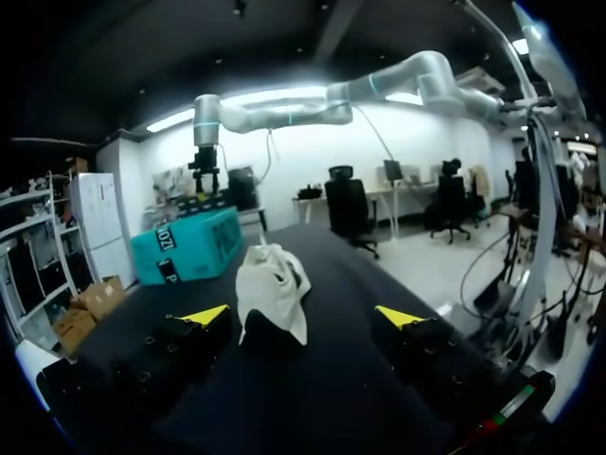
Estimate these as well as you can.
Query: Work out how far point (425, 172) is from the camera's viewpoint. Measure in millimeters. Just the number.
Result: 3305
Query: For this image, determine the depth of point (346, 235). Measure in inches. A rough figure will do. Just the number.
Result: 90
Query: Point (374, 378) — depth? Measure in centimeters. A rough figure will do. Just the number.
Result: 16
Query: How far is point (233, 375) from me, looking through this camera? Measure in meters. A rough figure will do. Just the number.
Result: 0.19
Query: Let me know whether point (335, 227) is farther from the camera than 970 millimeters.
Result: Yes.
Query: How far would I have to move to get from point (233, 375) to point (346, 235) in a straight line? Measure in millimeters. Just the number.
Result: 2180
